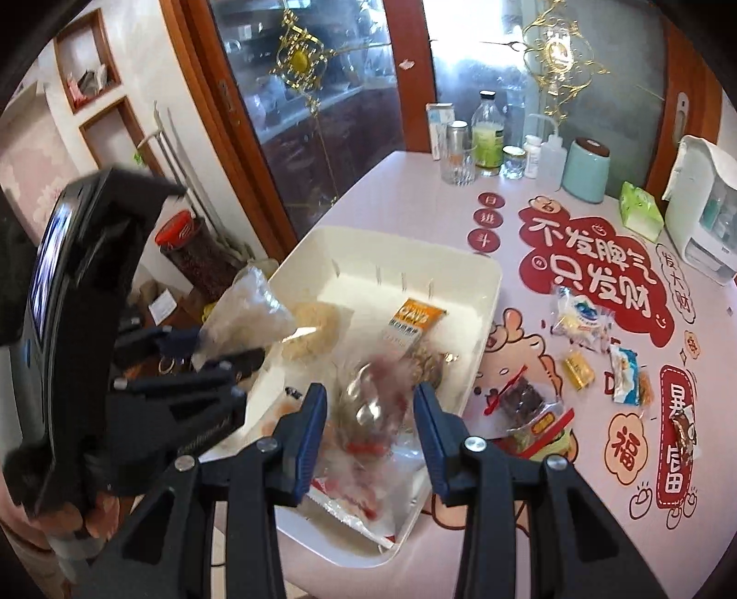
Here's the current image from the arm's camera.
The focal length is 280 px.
Question: What's the depth of the spot at pixel (493, 254) in this frame? In inches, please. Digits only.
Answer: 15.5

Question: What distance separates the spot at pixel (259, 106) from the camera? In inches, please. Digits only.
Answer: 28.4

Question: how far away is the spot at pixel (160, 314) from the camera in this shot
In inches, please. Digits only.
Answer: 39.3

Question: How far apart, point to point, are the spot at pixel (493, 254) and the spot at pixel (277, 229)? In inches, please. Digits only.
Answer: 42.4

Question: Is the spot at pixel (553, 392) further back in the scene than the spot at pixel (277, 229)? Write 1 for yes and 0 for no.
Answer: 0

Question: what depth is the spot at pixel (520, 100) at
In inches, please. Digits only.
Answer: 16.9

